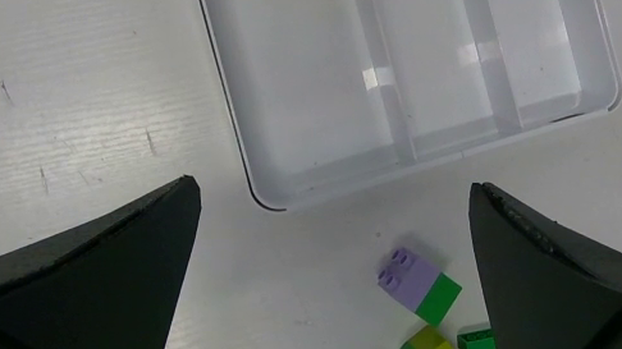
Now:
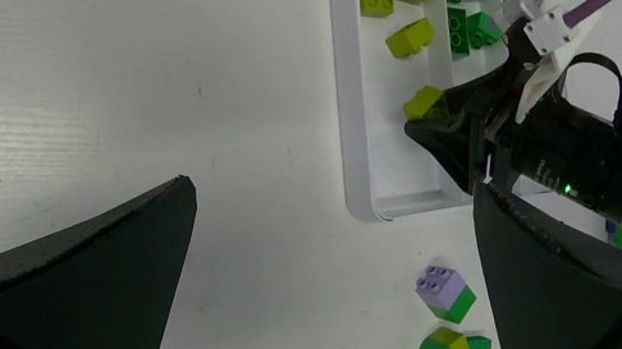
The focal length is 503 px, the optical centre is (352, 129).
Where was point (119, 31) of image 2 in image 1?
out of view
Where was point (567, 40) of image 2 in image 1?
moved
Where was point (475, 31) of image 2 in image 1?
out of view
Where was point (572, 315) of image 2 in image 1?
on the gripper
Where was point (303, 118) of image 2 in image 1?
[161, 89]
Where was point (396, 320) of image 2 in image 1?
[353, 326]
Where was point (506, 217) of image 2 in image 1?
on the gripper
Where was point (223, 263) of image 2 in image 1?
hidden
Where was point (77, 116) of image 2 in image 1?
out of view
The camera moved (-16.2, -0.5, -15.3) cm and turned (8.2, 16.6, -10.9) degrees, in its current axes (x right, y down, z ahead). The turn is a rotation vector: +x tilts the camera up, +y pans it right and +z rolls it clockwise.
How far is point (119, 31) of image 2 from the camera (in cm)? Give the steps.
In image 1: out of view, so can't triangulate
Depth by eye: about 35.4 cm
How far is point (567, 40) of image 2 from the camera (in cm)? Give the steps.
In image 1: it moved, so can't triangulate
Depth by eye: about 26.5 cm
